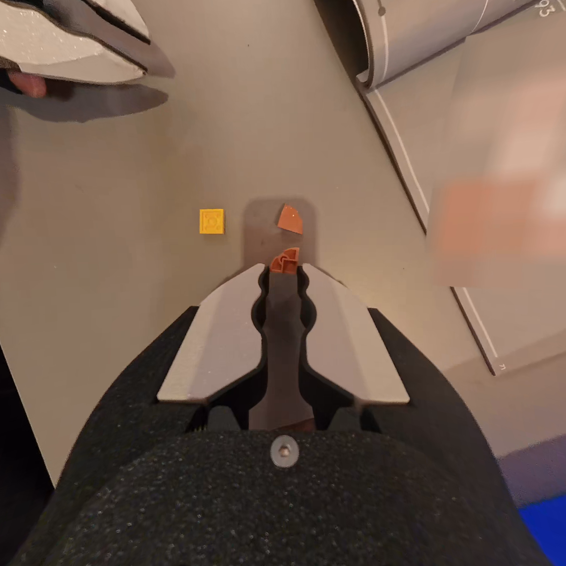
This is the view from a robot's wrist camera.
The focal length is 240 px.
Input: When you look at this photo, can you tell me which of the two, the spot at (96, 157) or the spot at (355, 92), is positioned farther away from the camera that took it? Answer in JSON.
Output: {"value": "spot at (96, 157)"}
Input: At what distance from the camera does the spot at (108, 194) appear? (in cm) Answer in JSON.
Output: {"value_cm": 17.5}
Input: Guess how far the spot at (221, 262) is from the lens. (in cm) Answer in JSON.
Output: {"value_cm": 16.6}
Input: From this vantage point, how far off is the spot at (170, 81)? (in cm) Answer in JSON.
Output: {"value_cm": 16.7}
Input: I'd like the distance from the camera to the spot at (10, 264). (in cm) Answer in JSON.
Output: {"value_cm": 18.8}
